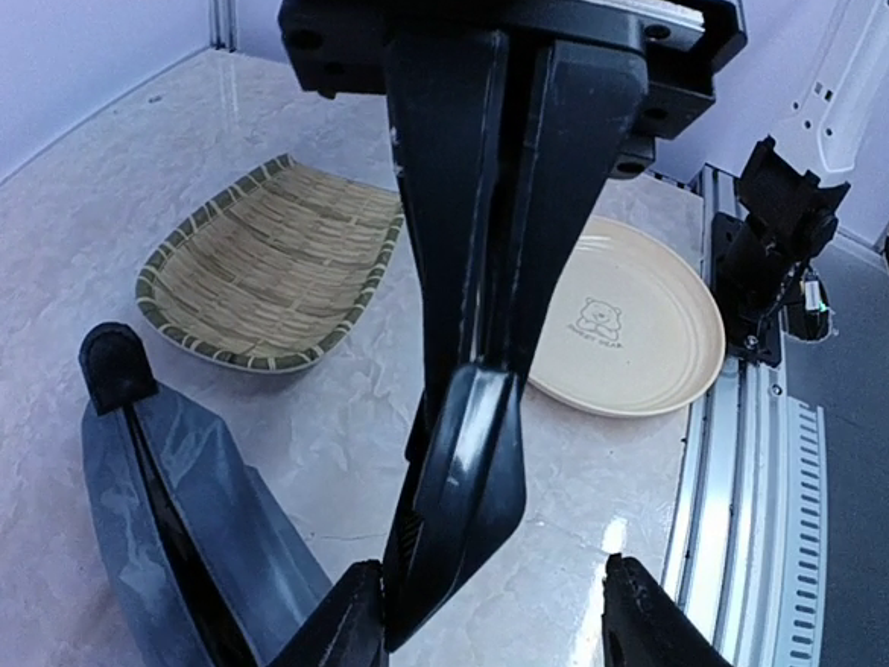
1. The cream plate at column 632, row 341 — how far ahead of the fingertips along the approach axis? Report lengths in inches.
11.4 inches
2. Test item: indicate whether the cream plate is located left or right of the gripper.
right
